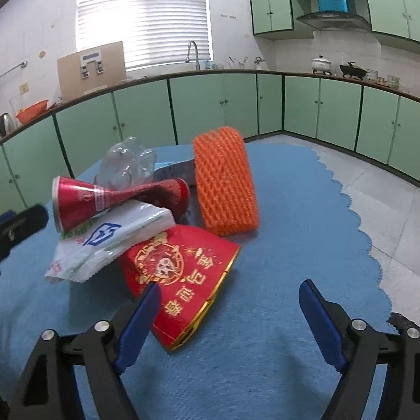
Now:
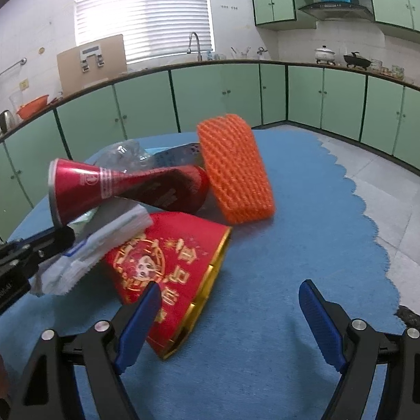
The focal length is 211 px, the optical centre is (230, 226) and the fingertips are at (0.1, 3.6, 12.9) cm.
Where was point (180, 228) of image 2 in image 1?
[191, 239]
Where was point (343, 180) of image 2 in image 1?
[338, 195]
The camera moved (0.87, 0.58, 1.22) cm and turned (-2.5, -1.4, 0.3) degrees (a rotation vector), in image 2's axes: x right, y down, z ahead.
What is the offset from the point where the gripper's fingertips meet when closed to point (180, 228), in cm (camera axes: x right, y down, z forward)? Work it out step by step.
Same point in image 1: (191, 239)
Lens distortion: small
Corrected for the turn = (191, 239) rotated by (2.5, 1.4, -0.3) degrees = (196, 230)
Parallax in x = 196 - 180 = 16 px
Pixels from centre = 196 - 230 = -34 px
Depth = (focal length × move right - pixels from centre × move ahead) / parallax = (211 × 0.87 - (-34) × 1.22) / 16 = (183.57 - (-41.48)) / 16 = 225.05 / 16 = 14.1 cm
Right of the camera = (x - centre x) × depth / focal length = (180 - 230) × 14.1 / 211 = -3.3 cm
Down from the camera = (y - centre y) × depth / focal length = (228 - 226) × 14.1 / 211 = 0.1 cm
Offset = (right, down, depth) - fingertips = (-3.3, 0.1, 14.1) - (0.1, 3.6, 12.9) = (-3.4, -3.5, 1.2) cm
Is that point where the fingertips would close? no
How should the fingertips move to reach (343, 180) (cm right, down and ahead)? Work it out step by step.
Same point in image 1: (338, 195)
Lens distortion: too large to triangulate
Estimated depth ≈ 23.8 cm
Right of the camera ≈ 14.5 cm
Down from the camera ≈ -5.9 cm
Offset = (right, down, depth) - fingertips = (14.5, -5.9, 23.8) - (0.1, 3.6, 12.9) = (14.4, -9.5, 10.9) cm
Is that point where the fingertips would close? no
